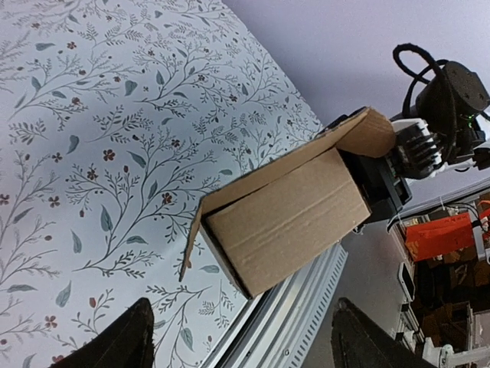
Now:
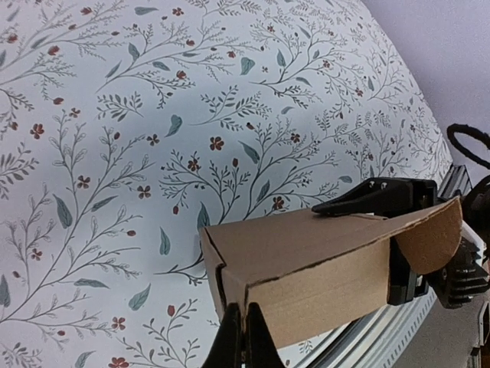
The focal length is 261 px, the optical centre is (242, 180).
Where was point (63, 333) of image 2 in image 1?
[5, 341]
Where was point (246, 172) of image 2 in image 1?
[136, 175]
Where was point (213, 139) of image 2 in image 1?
[105, 151]
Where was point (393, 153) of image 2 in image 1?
[270, 146]
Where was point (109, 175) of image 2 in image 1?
[24, 190]
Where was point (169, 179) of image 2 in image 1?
[73, 188]
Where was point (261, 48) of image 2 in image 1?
[142, 71]
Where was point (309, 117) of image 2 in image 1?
[187, 124]
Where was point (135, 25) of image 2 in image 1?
[36, 60]
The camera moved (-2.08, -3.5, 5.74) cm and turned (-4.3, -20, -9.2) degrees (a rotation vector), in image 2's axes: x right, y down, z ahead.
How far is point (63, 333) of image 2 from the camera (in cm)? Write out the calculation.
Same point in image 1: (5, 341)
Lens distortion: too large to triangulate
Depth ~ 18.2 cm
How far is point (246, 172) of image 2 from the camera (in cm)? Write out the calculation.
Same point in image 1: (136, 175)
Lens distortion: too large to triangulate
Depth ~ 28.9 cm
